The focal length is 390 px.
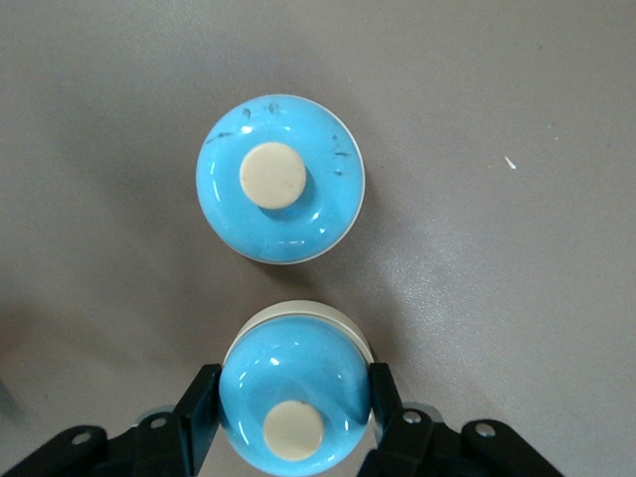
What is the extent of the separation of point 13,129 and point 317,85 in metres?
0.124

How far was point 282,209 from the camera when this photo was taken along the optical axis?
0.387 feet

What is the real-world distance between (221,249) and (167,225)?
24 millimetres

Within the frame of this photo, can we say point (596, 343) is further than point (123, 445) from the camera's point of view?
Yes

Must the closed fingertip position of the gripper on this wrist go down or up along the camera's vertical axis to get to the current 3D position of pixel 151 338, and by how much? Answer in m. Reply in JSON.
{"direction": "up", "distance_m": 0.018}

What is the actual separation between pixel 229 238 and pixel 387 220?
0.210ft

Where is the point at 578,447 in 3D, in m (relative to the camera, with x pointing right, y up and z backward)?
(0.111, -0.089, -0.163)

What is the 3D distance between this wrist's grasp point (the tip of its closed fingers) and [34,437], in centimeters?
11.6

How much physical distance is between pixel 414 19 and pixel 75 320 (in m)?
0.185

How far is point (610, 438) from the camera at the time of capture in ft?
0.533

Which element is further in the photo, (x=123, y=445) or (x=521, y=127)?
(x=521, y=127)

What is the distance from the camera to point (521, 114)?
15.2 centimetres

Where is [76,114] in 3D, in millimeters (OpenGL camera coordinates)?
(-98, 51, -153)

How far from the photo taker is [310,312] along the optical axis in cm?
15.1

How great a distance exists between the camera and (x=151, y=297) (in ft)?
0.524

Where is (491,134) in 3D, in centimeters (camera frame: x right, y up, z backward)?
(6.8, 4.2, -15.3)

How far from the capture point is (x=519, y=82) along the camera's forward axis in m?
0.151

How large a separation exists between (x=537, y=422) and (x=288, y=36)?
190mm

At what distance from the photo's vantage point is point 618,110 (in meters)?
0.151

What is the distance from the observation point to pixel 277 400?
12.5 cm

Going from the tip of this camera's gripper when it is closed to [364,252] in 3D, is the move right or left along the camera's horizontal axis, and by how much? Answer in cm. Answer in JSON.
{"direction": "right", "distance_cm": 2.9}

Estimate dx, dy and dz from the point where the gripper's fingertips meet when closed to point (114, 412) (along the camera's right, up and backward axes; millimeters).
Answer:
(-78, -15, -1)

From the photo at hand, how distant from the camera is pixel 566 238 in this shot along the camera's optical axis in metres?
0.156

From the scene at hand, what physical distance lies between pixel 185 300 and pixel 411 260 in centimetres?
9.5

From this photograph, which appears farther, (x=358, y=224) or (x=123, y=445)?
(x=358, y=224)
